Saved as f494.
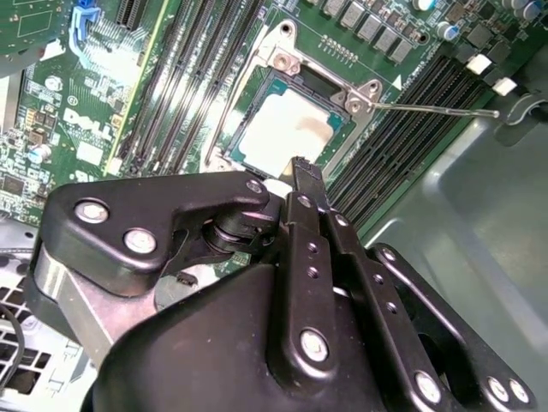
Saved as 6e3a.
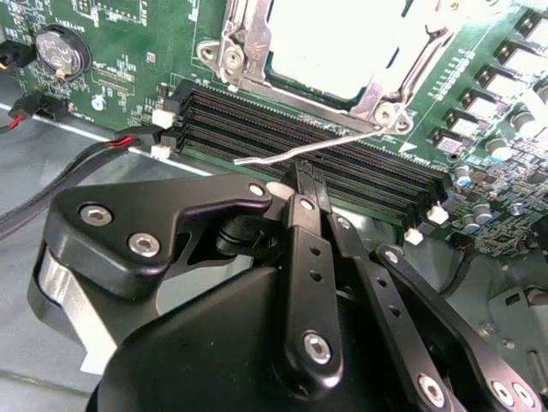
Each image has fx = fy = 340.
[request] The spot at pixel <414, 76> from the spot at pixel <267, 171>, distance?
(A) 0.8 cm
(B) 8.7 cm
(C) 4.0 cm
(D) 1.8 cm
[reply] B
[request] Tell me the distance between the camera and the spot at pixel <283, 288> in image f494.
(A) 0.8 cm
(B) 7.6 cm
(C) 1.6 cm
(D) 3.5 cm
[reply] B
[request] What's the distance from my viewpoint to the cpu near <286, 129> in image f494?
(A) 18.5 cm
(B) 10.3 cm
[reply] A
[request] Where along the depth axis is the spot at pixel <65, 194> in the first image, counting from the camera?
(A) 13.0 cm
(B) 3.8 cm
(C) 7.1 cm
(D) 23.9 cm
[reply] C
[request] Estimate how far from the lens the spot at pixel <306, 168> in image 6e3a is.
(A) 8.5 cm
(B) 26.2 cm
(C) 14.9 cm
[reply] C
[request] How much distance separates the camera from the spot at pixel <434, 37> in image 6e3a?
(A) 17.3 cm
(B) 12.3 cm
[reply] B
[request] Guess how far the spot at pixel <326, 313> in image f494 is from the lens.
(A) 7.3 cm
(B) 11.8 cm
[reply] A
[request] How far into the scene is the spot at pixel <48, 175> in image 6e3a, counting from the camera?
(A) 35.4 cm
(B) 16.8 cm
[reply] B
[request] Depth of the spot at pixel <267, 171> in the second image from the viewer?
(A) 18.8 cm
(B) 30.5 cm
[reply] A
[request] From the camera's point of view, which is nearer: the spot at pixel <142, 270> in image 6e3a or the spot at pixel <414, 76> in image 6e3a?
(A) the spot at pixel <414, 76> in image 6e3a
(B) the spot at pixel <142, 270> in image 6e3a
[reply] B
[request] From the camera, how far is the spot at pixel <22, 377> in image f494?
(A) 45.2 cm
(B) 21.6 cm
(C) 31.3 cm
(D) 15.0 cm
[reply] B
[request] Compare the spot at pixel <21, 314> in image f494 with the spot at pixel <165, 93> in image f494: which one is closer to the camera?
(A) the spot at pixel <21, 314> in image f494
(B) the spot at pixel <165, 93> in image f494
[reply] B
